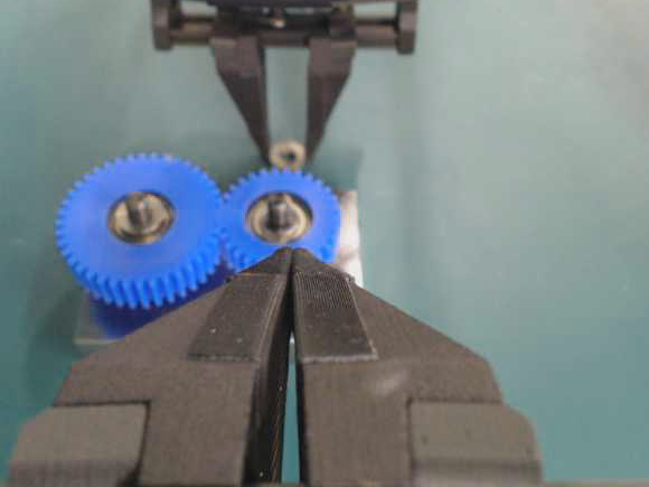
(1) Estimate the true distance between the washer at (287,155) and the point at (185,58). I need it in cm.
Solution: approximately 11.6 cm
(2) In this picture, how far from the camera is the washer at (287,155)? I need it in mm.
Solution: approximately 415 mm
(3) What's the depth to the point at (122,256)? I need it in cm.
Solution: approximately 31.9 cm
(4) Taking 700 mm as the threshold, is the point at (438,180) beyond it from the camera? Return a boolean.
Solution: false
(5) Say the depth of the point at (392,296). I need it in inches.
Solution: approximately 14.5 in
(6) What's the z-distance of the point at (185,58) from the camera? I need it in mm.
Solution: approximately 472 mm
